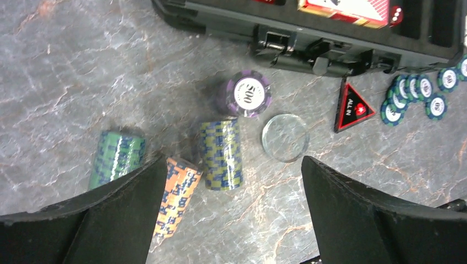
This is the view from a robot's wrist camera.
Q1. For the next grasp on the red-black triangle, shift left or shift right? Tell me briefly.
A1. Should be right.

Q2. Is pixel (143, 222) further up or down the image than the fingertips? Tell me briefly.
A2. Pixel (143, 222) is further down in the image.

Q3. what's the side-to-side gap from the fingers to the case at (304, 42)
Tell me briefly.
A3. Looks like 2.6 inches to the right.

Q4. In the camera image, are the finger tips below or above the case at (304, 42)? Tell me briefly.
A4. The finger tips appear below the case at (304, 42) in the camera image.

